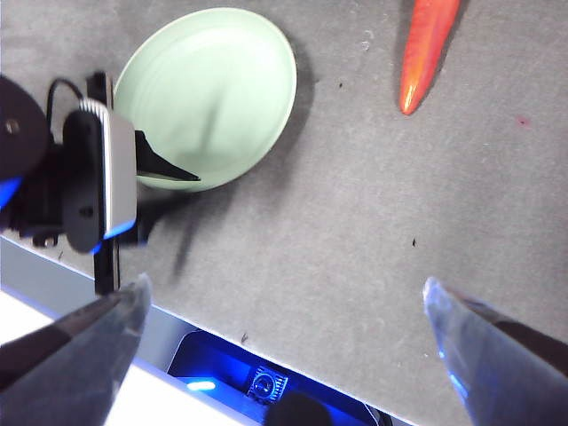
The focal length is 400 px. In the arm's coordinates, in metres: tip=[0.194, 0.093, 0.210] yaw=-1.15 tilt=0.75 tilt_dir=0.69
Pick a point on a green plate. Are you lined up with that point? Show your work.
Green plate: at (208, 86)
Spot straight below the gripper: (348, 329)
Gap right in the picture ≈ -0.135 m
Gap up in the picture ≈ 0.244 m
Picture right, in the arm's axes = (cos(yaw), sin(yaw)) = (cos(-1.15), sin(-1.15)) = (0.408, -0.913)
Picture up, in the arm's axes = (-sin(yaw), cos(yaw)) = (0.913, 0.408)
Move = gap right × picture right + gap up × picture up = -0.135 × (0.408, -0.913) + 0.244 × (0.913, 0.408) = (0.168, 0.223) m
New position = tip + move = (0.194, 0.093) + (0.168, 0.223) = (0.362, 0.316) m
Distance to move = √(0.168² + 0.223²) = 0.279 m
Lined up (within 0.02 m)? 0.279 ≥ 0.02, so no
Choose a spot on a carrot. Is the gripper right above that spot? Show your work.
Carrot: at (432, 15)
Spot straight below the gripper: (348, 329)
Gap right in the picture ≈ 0.085 m
Gap up in the picture ≈ 0.253 m
Picture right, in the arm's axes = (cos(yaw), sin(yaw)) = (cos(-1.15), sin(-1.15)) = (0.408, -0.913)
Picture up, in the arm's axes = (-sin(yaw), cos(yaw)) = (0.913, 0.408)
Move = gap right × picture right + gap up × picture up = 0.085 × (0.408, -0.913) + 0.253 × (0.913, 0.408) = (0.266, 0.026) m
New position = tip + move = (0.194, 0.093) + (0.266, 0.026) = (0.460, 0.119) m
Distance to move = √(0.266² + 0.026²) = 0.267 m
Lined up (within 0.02 m)? 0.267 ≥ 0.02, so no
